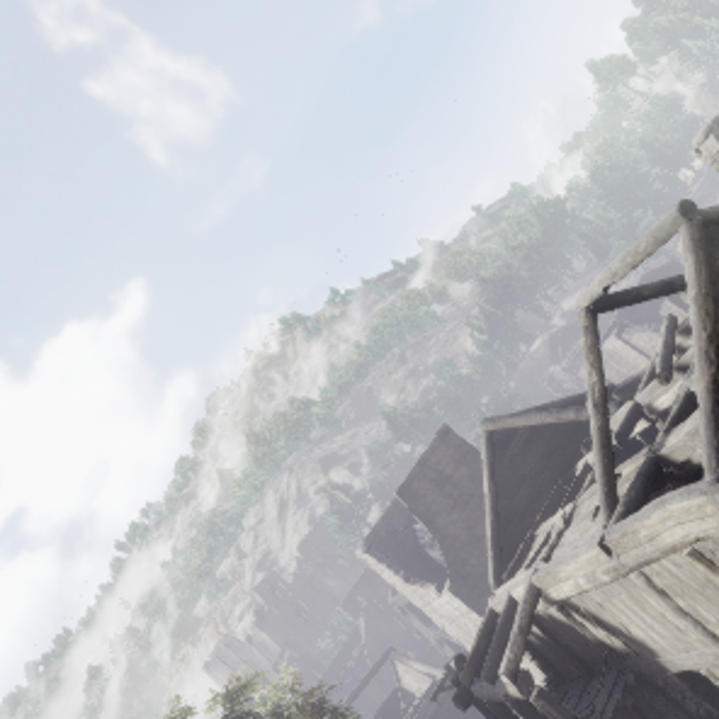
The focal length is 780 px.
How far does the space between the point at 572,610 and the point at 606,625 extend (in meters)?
0.99

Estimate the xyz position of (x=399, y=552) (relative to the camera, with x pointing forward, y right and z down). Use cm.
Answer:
(4060, 203, 912)

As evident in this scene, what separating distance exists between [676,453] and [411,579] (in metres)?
22.8

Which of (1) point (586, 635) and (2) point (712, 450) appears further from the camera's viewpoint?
(1) point (586, 635)

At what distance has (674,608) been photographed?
16786 millimetres

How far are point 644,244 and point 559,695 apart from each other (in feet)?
49.6

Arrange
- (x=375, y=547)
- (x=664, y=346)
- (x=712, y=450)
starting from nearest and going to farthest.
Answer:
(x=712, y=450), (x=664, y=346), (x=375, y=547)

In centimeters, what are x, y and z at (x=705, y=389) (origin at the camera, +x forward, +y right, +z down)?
(1373, 599, 39)

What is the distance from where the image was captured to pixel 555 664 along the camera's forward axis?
2526 centimetres

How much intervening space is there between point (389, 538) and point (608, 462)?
24093 mm

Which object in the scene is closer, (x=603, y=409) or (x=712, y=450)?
(x=712, y=450)

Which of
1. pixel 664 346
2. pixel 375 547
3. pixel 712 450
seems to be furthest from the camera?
pixel 375 547

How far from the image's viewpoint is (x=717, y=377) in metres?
13.8

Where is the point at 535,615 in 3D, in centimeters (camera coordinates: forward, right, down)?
(2328, 496, 690)

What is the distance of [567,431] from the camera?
28361 mm

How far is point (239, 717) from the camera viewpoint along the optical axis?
26700mm

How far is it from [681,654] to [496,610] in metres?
7.60

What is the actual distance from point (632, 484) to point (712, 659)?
372 centimetres

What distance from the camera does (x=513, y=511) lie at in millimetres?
27067

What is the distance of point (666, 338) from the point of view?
23.6 meters

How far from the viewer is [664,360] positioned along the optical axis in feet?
72.7

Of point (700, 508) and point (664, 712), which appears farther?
point (664, 712)

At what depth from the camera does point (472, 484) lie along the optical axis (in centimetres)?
3655
